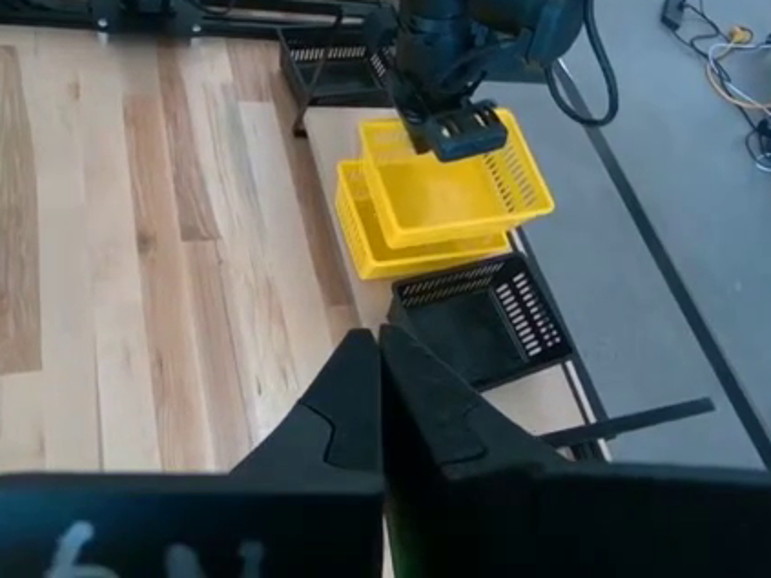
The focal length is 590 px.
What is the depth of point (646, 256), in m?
2.065
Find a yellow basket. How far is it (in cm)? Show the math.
Location: (467, 197)
Edge pixels: (368, 187), (534, 162)
Apparent size = √((534 - 368)² + (187 - 162)²) = 168 px
Physical size ≈ 15.6 cm
Depth = focal length × physical size / apparent size = 590 × 15.6 / 168 = 54.8 cm
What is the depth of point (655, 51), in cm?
278.3
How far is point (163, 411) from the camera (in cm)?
50.4
